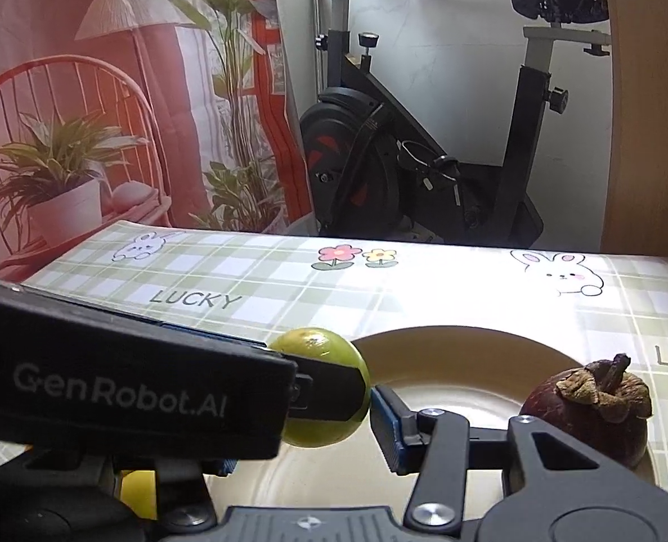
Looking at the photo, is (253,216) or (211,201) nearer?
(211,201)

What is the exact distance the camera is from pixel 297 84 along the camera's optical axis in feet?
4.207

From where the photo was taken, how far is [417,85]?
1.239 metres

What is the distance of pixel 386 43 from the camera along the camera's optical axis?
1238mm

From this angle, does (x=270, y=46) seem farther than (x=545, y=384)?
Yes

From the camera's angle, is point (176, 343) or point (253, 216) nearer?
point (176, 343)

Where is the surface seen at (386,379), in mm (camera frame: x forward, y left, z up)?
(226, -29, -60)

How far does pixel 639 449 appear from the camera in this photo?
12.1cm

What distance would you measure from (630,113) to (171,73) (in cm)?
78.3

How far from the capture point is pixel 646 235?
0.400 metres

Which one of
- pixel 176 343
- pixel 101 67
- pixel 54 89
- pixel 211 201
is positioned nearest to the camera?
pixel 176 343

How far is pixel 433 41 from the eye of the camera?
1.130m

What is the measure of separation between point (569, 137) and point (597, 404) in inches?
43.28

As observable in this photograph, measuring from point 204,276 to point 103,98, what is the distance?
1.616 ft

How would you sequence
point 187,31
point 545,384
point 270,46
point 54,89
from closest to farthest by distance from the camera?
point 545,384 → point 54,89 → point 187,31 → point 270,46

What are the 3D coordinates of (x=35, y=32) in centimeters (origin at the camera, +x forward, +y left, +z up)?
(49.6, 49.5, 41.8)

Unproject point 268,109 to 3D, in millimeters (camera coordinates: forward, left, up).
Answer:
(1065, 171, 436)

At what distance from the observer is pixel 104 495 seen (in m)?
0.054

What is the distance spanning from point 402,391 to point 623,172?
0.395 meters

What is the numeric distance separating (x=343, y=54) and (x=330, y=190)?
419mm

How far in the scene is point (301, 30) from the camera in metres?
1.288

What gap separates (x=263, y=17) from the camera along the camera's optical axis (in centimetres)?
95.1

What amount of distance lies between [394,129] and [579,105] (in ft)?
1.692
